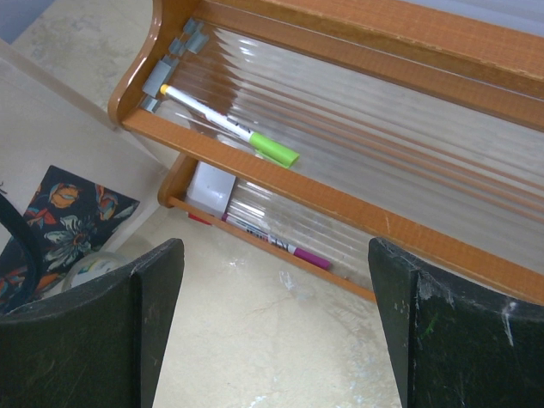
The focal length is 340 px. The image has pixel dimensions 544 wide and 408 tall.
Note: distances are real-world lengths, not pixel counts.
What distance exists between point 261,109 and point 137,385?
0.403 m

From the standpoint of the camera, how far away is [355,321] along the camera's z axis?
37.3cm

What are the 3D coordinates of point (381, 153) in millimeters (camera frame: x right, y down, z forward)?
(137, -63, 420)

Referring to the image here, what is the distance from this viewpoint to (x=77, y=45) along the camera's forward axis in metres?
0.557

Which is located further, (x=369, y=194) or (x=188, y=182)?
(x=188, y=182)

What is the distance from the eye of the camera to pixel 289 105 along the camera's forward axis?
1.497 feet

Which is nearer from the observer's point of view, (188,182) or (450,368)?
(450,368)

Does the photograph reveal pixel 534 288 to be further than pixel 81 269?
No

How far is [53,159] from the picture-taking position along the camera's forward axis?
29.8cm

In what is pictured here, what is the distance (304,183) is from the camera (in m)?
0.258

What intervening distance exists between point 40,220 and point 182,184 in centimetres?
16.2

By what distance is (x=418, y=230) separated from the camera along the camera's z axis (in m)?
0.235

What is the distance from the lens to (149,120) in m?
0.297

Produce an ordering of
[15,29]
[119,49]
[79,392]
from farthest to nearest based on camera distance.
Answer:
1. [15,29]
2. [119,49]
3. [79,392]

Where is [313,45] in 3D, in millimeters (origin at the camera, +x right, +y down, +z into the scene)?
(36, -137, 292)

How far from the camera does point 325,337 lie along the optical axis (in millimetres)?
373

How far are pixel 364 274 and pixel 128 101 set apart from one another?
30.1 cm

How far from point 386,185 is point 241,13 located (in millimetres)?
247

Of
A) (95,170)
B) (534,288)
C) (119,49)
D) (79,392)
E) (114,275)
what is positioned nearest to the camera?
(79,392)

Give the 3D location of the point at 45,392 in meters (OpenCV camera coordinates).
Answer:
(-0.044, 0.037, 0.065)

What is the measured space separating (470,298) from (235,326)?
349mm

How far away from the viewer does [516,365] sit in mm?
58

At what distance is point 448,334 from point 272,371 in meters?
0.335
